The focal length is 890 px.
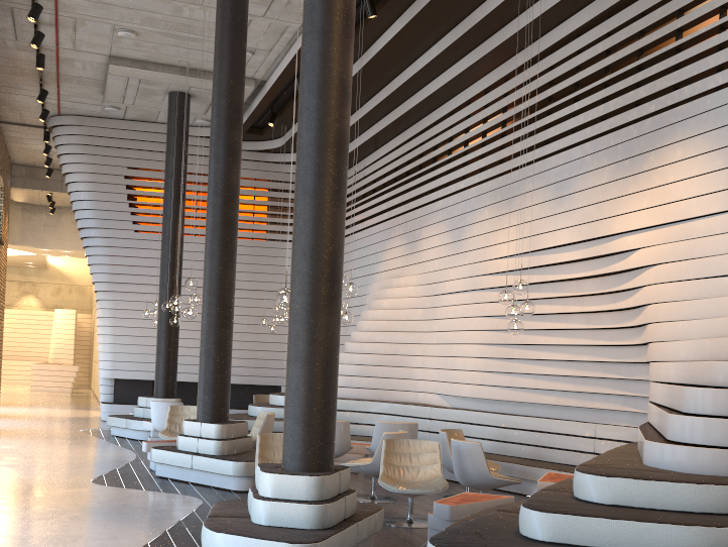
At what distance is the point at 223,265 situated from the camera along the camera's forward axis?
10491 millimetres

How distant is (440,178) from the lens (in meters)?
13.3

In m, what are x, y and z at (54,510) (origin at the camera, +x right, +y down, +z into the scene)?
(-2.85, 2.18, 8.17)

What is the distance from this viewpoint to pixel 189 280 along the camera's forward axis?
39.3 feet

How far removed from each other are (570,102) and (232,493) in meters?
5.74

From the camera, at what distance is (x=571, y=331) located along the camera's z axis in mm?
10139

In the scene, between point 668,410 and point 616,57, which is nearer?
point 668,410

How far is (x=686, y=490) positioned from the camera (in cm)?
482

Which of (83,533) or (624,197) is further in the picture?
(624,197)

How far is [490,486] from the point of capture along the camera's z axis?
867cm

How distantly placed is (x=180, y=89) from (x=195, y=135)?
9.80 feet

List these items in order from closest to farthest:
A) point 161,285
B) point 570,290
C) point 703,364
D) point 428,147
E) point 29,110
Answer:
point 703,364 → point 570,290 → point 428,147 → point 161,285 → point 29,110

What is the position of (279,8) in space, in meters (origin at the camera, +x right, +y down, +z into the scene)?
(-1.08, -3.40, 11.94)

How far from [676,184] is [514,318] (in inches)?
85.3

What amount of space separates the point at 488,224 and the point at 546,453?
9.98 ft

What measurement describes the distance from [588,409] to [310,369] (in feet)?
16.8

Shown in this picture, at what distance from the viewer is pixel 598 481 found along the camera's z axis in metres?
5.01

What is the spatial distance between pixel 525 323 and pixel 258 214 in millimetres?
10783

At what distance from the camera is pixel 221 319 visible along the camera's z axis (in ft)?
34.2

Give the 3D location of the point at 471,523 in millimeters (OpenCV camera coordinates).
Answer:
(650, 1513, 5265)

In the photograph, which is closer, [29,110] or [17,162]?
[29,110]

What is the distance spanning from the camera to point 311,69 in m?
6.44

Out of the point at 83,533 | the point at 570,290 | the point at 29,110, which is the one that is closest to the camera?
the point at 83,533
